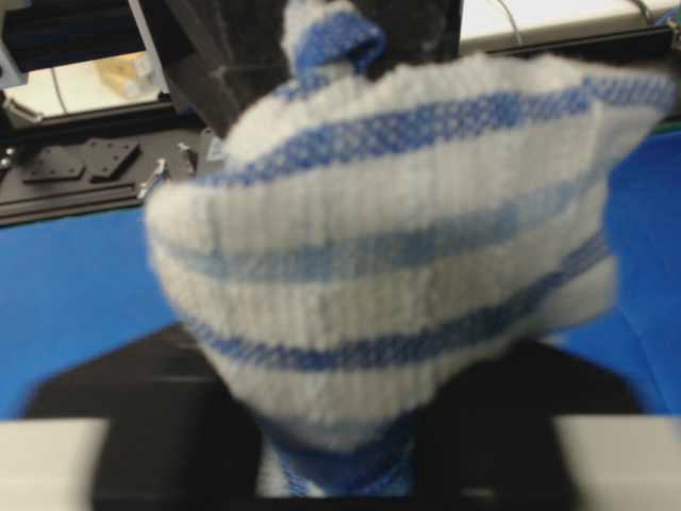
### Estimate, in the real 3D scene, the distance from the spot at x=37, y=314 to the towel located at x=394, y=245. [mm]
Approx. 474 mm

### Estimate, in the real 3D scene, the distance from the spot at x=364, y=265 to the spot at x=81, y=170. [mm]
Approx. 620 mm

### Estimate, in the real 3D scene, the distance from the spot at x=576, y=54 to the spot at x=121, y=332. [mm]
Approx. 530 mm

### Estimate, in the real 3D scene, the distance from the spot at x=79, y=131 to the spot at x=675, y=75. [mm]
Approx. 595 mm

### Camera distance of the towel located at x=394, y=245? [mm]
Approx. 87 mm

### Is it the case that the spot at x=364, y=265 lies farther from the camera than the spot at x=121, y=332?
No

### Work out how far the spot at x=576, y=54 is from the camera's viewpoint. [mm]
Approx. 712 mm

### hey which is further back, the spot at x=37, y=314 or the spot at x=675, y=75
The spot at x=675, y=75

